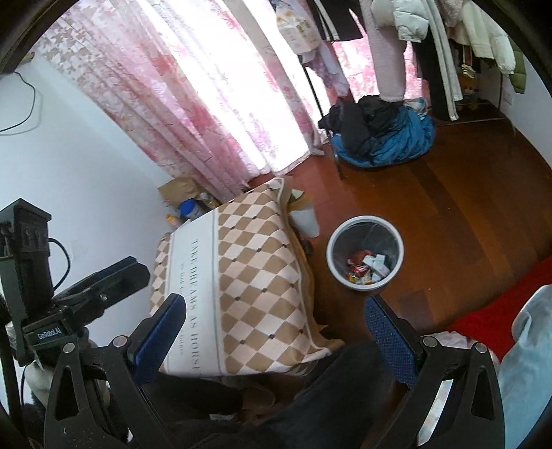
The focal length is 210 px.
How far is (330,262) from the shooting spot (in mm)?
659

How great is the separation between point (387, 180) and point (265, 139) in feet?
2.354

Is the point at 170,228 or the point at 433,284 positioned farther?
the point at 170,228

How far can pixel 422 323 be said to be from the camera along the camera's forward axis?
24.81 inches

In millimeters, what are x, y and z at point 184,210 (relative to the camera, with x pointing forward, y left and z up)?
(1415, 632, 173)

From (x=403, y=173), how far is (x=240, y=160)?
99.1cm

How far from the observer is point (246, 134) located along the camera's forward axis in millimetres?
1162

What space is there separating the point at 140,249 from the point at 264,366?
1075 millimetres

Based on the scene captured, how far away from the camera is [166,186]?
136.6 cm

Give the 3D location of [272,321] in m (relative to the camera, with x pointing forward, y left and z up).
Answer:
(0.476, 0.004, -0.204)

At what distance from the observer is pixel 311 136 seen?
1.182 m

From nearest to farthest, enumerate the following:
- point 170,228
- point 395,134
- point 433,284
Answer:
point 433,284 → point 395,134 → point 170,228

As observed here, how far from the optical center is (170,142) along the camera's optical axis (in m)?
0.953

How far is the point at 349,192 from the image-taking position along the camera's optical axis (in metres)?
1.077

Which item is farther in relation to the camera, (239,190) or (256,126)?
(239,190)

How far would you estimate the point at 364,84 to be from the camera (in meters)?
1.040

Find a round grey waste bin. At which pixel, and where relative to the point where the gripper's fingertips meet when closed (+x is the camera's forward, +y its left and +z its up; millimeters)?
(330,242), offset (560, -187, 10)

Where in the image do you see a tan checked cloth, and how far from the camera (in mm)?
[248,276], 570 mm

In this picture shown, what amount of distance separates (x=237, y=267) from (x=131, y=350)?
544 mm
